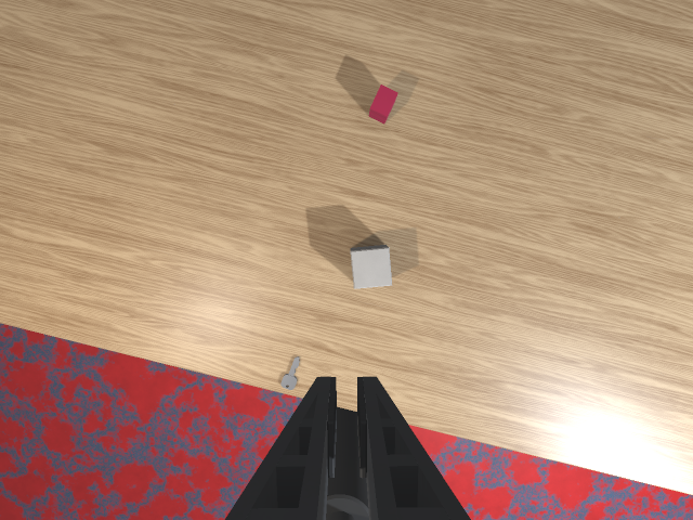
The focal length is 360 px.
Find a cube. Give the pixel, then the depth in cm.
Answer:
(370, 267), 41.3 cm

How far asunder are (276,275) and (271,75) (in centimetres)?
24.4

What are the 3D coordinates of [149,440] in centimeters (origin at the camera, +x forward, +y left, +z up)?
(124.3, 67.8, -62.2)

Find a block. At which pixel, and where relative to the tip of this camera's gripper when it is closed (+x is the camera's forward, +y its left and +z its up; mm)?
(382, 104), offset (285, -40, 220)

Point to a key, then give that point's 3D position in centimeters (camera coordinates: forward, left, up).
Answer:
[290,376], at (47.3, 7.3, -15.3)

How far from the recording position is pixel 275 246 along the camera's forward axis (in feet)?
1.501

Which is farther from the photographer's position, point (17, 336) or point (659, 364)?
point (17, 336)

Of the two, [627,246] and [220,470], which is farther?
[220,470]

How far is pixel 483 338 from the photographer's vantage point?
1.528 feet

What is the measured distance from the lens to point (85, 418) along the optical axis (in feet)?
4.063

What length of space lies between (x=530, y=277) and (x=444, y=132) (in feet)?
0.692

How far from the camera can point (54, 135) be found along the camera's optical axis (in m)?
0.447

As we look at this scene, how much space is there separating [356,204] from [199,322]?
0.838 feet

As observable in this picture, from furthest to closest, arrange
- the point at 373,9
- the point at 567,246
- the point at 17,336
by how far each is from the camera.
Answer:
1. the point at 17,336
2. the point at 567,246
3. the point at 373,9

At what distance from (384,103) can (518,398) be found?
40.7cm

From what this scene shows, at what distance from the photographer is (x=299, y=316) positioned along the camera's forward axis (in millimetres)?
467

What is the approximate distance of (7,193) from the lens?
45.7cm

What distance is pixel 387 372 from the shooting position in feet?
1.554

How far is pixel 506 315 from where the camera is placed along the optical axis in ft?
1.515

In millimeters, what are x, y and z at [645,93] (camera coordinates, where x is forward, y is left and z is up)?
(427, -355, 197)
